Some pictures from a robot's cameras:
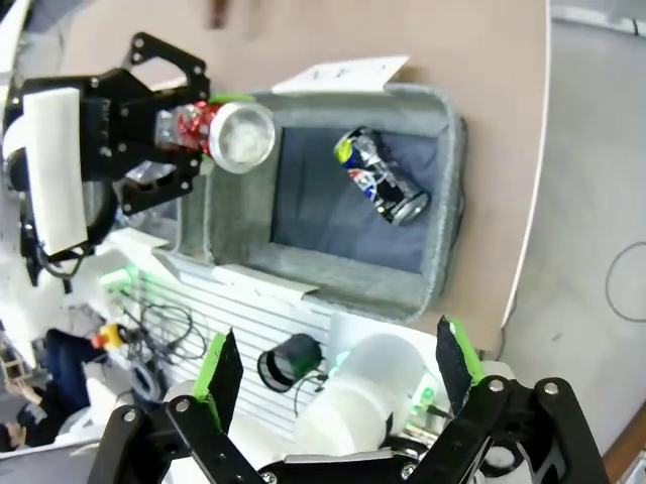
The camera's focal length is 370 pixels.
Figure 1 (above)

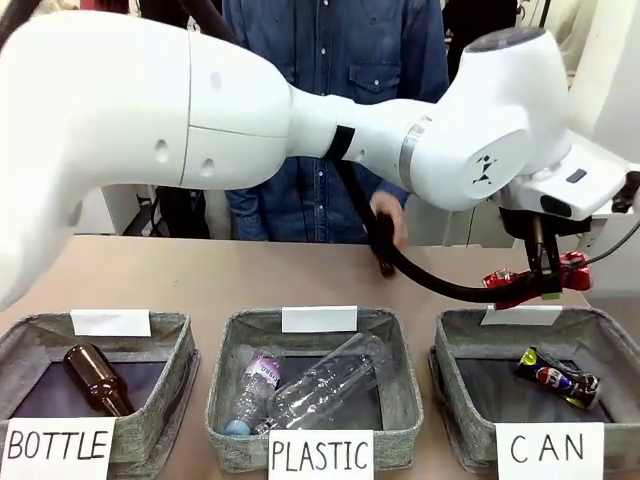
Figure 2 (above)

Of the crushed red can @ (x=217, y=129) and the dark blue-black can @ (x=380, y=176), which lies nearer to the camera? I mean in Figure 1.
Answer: The crushed red can.
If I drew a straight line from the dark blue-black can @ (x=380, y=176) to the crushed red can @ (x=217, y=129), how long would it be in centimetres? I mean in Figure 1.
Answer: 21.2 cm.
